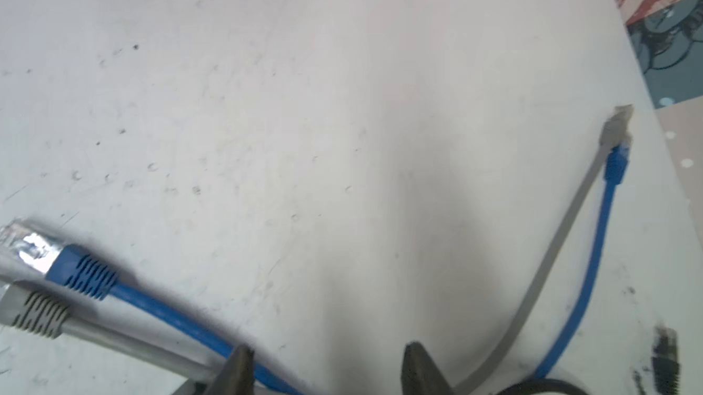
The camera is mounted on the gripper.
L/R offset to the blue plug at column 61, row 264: left 102 mm
